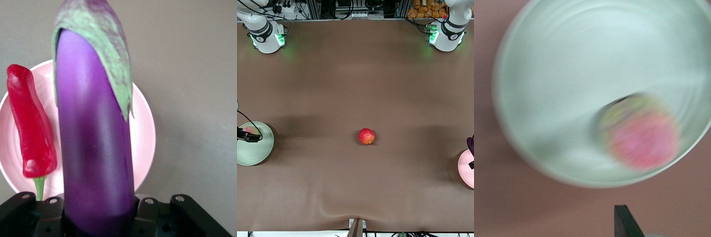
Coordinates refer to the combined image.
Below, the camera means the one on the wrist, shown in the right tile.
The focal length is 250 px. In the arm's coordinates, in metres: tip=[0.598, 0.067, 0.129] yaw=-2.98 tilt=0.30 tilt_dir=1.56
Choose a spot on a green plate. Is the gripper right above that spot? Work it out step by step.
Green plate: at (561, 47)
Going straight down, the gripper lands at: (552, 127)
Gap right in the picture: about 0.011 m
Gap up in the picture: about 0.087 m
Picture right, in the arm's axes = (cos(yaw), sin(yaw)) = (cos(-2.98), sin(-2.98)) = (-0.987, -0.161)
Picture up, in the arm's axes = (-sin(yaw), cos(yaw)) = (0.161, -0.987)
Move = gap right * picture right + gap up * picture up = 0.011 * (-0.987, -0.161) + 0.087 * (0.161, -0.987) = (0.003, -0.088) m
Goal = tip + move = (0.598, 0.067) + (0.003, -0.088) = (0.601, -0.021) m
Distance to move = sqrt(0.003^2 + (-0.088)^2) = 0.088 m
Lined up (within 0.02 m)? 0.088 >= 0.02, so no
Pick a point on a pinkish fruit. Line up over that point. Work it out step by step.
Pinkish fruit: at (643, 135)
Going straight down, the gripper lands at: (552, 127)
Gap right in the picture: about 0.087 m
Gap up in the picture: about 0.013 m, ignoring height (the point only appears below the landing spot because of the viewpoint)
Picture right, in the arm's axes = (cos(yaw), sin(yaw)) = (cos(-2.98), sin(-2.98)) = (-0.987, -0.161)
Picture up, in the arm's axes = (-sin(yaw), cos(yaw)) = (0.161, -0.987)
Move = gap right * picture right + gap up * picture up = 0.087 * (-0.987, -0.161) + 0.013 * (0.161, -0.987) = (-0.084, -0.027) m
Goal = tip + move = (0.598, 0.067) + (-0.084, -0.027) = (0.514, 0.040) m
Distance to move = sqrt((-0.084)^2 + (-0.027)^2) = 0.088 m
Already lined up (within 0.02 m)? 0.088 >= 0.02, so no
